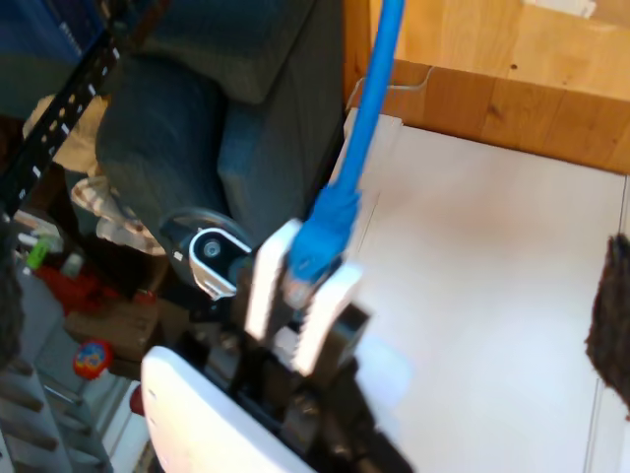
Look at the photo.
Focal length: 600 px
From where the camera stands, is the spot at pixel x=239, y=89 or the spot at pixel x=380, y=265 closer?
The spot at pixel x=239, y=89.
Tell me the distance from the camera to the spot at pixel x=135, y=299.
11ft.
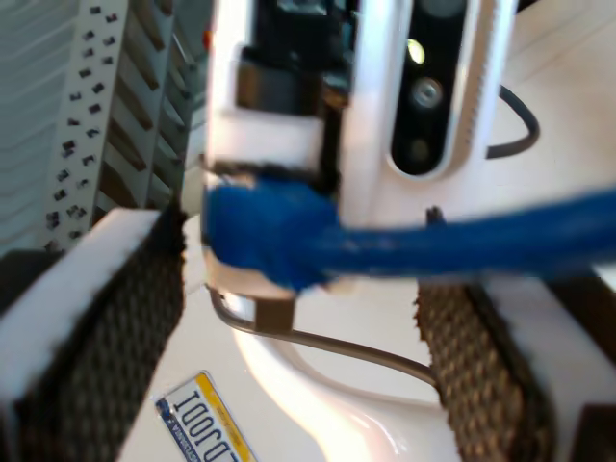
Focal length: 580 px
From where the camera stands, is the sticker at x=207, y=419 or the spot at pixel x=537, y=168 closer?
The sticker at x=207, y=419.
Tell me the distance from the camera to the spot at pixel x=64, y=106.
11ft.
